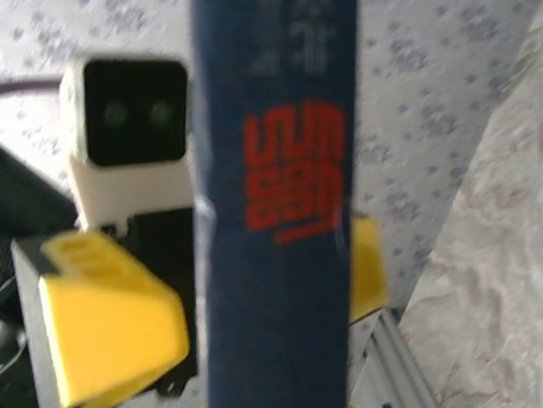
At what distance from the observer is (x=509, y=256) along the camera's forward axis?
0.46m

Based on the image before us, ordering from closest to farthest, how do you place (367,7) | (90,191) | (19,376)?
(90,191), (19,376), (367,7)

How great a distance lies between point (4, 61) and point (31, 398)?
1.509 ft

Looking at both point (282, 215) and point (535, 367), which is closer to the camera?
point (282, 215)

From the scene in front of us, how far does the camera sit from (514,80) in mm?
545

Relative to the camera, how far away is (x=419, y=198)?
0.66m

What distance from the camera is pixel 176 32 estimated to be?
59.8cm

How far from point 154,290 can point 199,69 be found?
9.0 centimetres

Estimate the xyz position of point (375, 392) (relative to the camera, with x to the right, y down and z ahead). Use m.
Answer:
(0.130, 0.237, 0.639)

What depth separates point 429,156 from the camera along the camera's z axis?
2.125 feet

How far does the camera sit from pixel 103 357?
0.12m

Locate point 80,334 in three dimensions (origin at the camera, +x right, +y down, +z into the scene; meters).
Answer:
(-0.046, 0.032, 0.123)

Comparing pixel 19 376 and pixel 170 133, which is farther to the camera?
pixel 19 376

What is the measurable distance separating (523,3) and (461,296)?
34.5cm

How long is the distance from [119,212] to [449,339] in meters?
0.41

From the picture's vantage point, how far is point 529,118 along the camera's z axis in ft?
1.62

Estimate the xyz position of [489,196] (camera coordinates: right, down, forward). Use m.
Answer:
(0.219, -0.007, 0.523)

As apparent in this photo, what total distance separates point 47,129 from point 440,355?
1.697 feet

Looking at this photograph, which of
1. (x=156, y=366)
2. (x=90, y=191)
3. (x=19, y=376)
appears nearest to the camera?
(x=156, y=366)

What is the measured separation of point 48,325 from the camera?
0.13 metres

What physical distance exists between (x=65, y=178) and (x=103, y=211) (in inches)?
18.94

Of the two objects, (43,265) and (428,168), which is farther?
(428,168)

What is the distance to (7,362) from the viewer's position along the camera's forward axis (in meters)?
0.27
